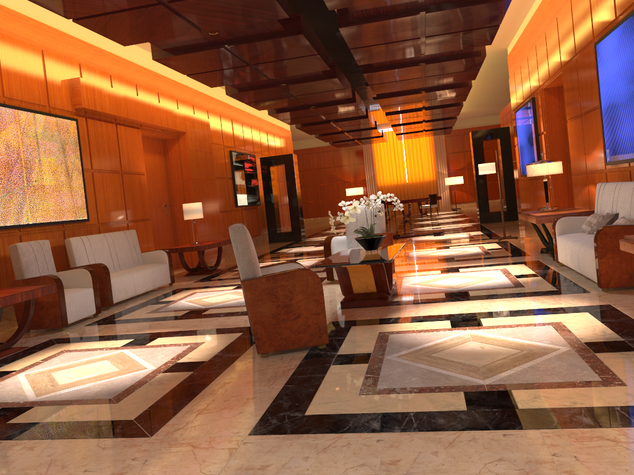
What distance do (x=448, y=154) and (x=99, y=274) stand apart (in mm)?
21506

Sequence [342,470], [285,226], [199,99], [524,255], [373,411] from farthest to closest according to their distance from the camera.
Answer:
[285,226] → [199,99] → [524,255] → [373,411] → [342,470]

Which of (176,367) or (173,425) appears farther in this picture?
(176,367)

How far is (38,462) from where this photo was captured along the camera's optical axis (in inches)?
100

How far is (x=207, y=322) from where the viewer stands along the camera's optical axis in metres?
5.39

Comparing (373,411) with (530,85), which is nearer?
(373,411)

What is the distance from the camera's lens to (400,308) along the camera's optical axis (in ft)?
16.6

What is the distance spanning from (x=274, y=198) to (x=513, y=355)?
12.9m

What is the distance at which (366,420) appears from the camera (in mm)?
2629

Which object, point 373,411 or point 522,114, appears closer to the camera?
point 373,411

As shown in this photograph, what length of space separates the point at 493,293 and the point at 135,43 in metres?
5.18

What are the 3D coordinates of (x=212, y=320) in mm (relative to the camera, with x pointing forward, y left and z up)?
(5456, 1038, -1046)

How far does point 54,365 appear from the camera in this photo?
4326 mm

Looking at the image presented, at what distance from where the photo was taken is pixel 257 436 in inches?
102

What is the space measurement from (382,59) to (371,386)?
693 cm

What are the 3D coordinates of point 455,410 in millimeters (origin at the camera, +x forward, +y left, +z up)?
(2634, -667, -939)

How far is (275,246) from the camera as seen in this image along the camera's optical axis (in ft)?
47.5

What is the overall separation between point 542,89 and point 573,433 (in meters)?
8.64

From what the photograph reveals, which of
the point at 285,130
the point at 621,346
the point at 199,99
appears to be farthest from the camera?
the point at 285,130

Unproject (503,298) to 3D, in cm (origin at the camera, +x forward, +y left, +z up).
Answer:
(506, -172, -76)

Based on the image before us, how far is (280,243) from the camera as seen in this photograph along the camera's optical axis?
15.2m

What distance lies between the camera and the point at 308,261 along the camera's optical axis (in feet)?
32.4

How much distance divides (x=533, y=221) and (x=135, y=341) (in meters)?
4.92
